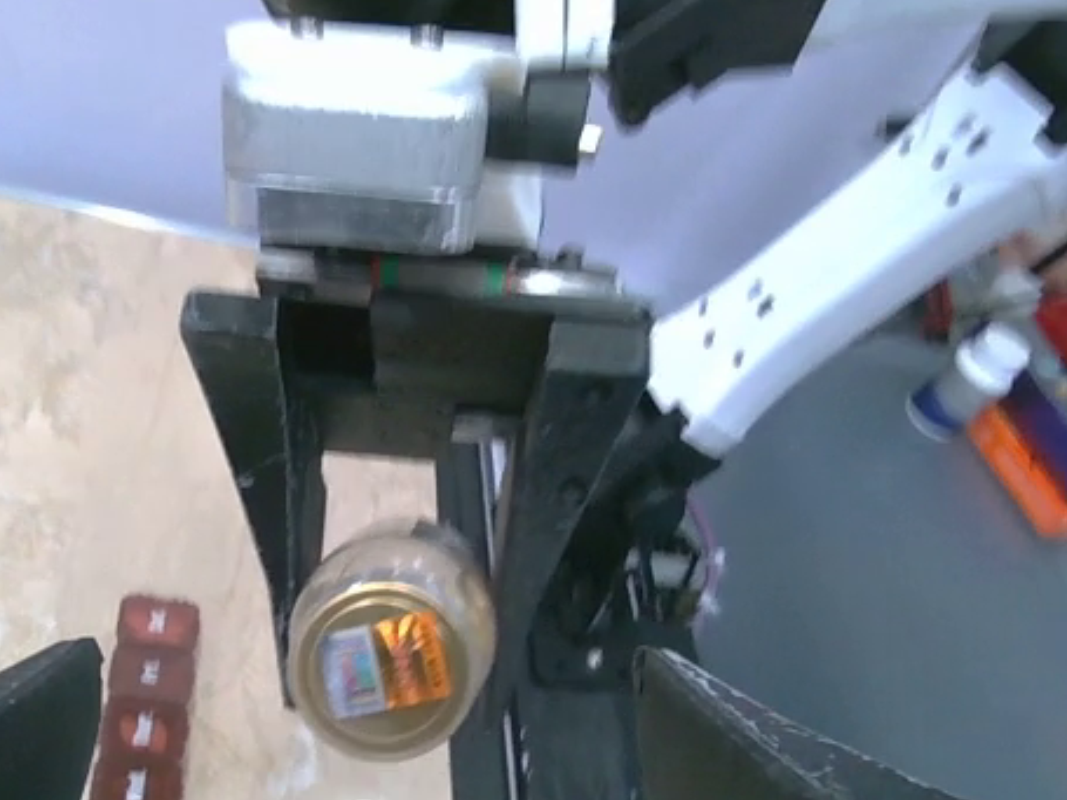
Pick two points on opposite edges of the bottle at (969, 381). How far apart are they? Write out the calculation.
Real size ≈ 4.6 cm
Edge pixels: (950, 362), (991, 404)
Size in pixels = √((991 - 950)² + (404 - 362)²) = 59 px
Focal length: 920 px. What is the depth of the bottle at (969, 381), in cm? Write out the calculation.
Depth = focal length × real size / size in pixels = 920 × 4.6 / 59 = 71.7 cm
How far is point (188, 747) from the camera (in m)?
0.45
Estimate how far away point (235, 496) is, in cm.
54.7
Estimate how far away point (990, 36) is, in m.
0.37
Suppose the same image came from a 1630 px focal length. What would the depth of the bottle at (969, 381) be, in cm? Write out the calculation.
Depth = focal length × real size / size in pixels = 1630 × 4.6 / 59 = 127.1 cm
